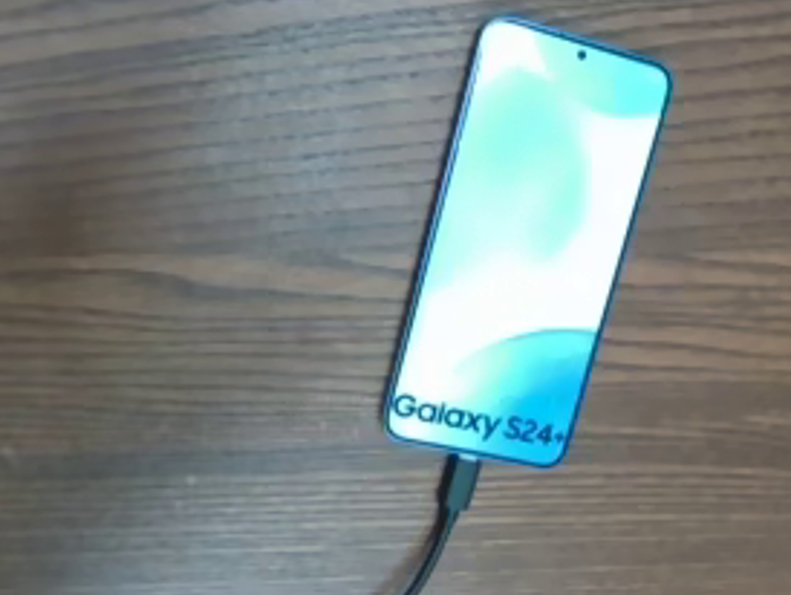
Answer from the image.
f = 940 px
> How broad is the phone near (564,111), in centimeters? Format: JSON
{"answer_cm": 7.4}
